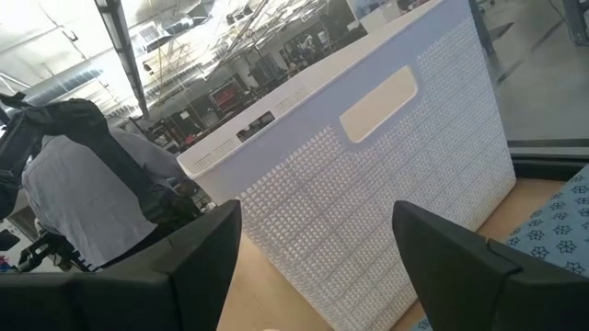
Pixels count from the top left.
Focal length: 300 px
Input: Straight-line distance, point column 108, row 141 to point column 356, row 186?
[A] 426mm [B] 854mm [C] 603mm [D] 1209mm
Output: C
Input: At what distance from the camera does point column 469, row 297 appear?
[A] 122mm [B] 69mm
Output: B
Input: Which of point column 386, row 244 or point column 45, row 72 is the shorter distance from the camera?
[A] point column 386, row 244 [B] point column 45, row 72
Output: A
Input: How much distance separates the camera from point column 108, row 141?
[A] 303mm [B] 631mm [C] 2728mm [D] 1312mm
Output: B
Input: Find the distance between point column 155, row 59 and the camera.
[A] 4438mm [B] 7285mm
Output: A
Input: From the camera's viewpoint, is point column 222, row 210 closer in than point column 356, row 186?
[A] Yes [B] No
Output: A
